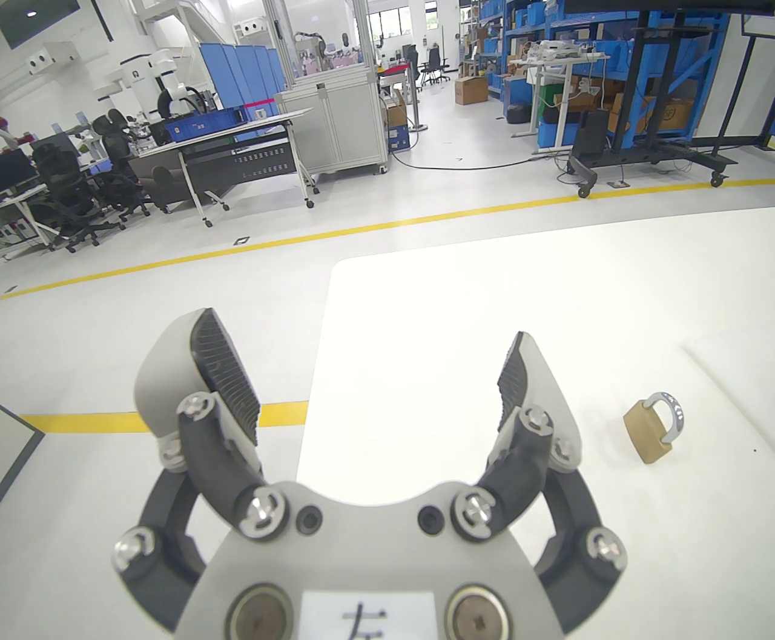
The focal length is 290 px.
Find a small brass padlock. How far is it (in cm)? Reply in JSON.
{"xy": [646, 432], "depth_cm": 23.0}
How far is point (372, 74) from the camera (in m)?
2.399
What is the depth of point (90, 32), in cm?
390.9
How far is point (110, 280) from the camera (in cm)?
230.5
